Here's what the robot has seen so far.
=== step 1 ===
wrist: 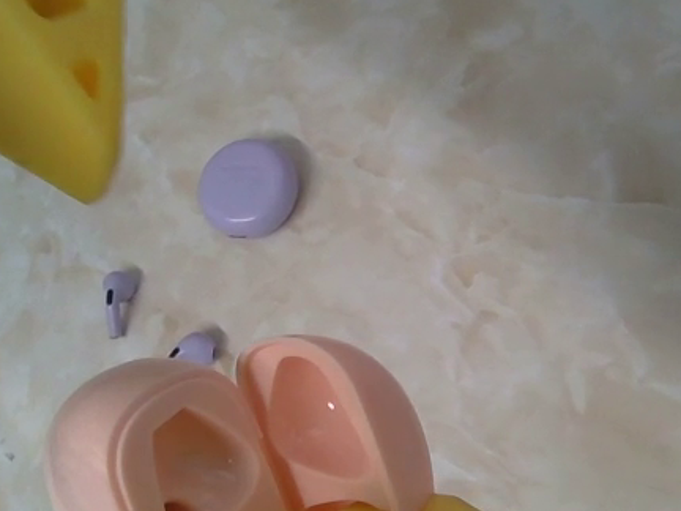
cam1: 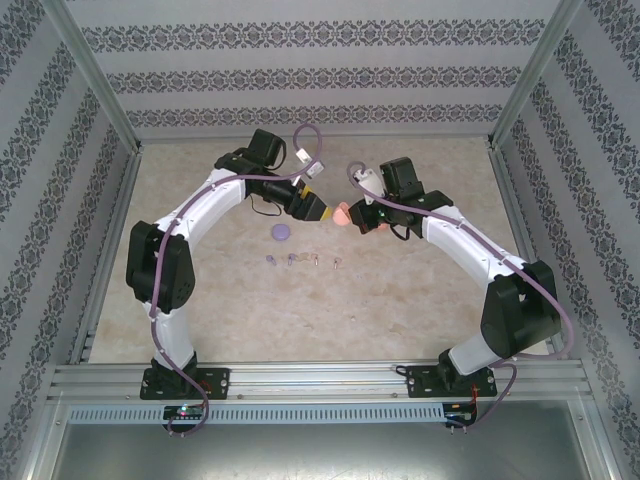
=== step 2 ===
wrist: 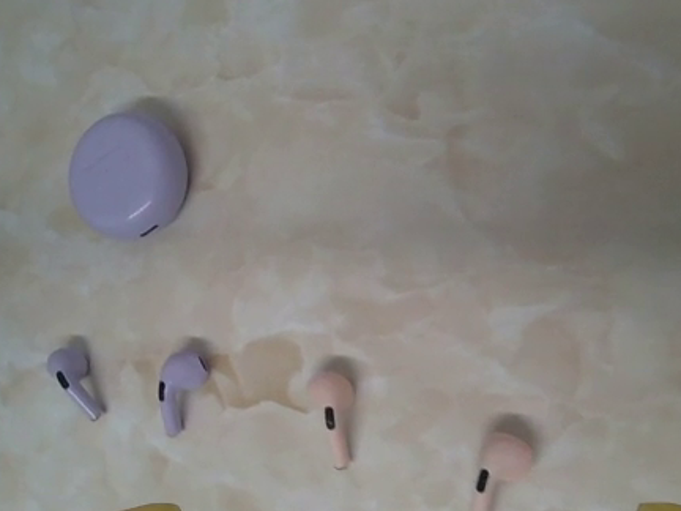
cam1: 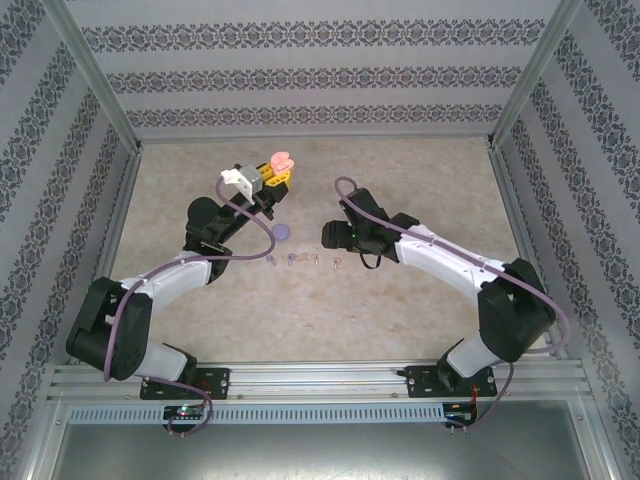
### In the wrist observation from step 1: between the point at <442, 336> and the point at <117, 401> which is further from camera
the point at <442, 336>

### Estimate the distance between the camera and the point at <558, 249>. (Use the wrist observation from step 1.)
about 0.258 metres

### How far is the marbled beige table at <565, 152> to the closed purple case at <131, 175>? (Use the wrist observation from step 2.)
about 0.157 metres

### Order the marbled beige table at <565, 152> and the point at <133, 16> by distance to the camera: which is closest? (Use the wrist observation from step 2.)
the marbled beige table at <565, 152>

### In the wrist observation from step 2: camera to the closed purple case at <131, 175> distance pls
about 0.243 metres

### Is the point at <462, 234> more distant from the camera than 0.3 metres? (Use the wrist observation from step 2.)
no

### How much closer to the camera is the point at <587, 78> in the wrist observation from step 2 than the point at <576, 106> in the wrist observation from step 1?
0.084 metres

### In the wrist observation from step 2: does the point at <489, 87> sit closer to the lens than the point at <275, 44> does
yes

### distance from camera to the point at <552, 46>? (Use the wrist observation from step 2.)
about 0.200 metres

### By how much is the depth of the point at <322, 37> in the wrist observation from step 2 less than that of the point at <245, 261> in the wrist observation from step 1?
0.070 metres

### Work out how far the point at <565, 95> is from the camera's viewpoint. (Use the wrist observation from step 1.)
about 0.282 metres

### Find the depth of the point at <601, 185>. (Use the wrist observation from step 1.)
about 0.262 metres

